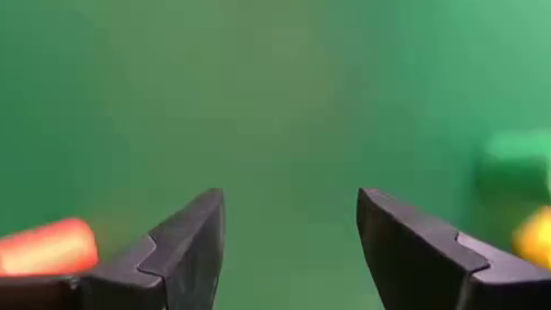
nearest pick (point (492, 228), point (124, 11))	point (492, 228)
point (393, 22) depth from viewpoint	19.2 centimetres
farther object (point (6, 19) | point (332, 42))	point (6, 19)
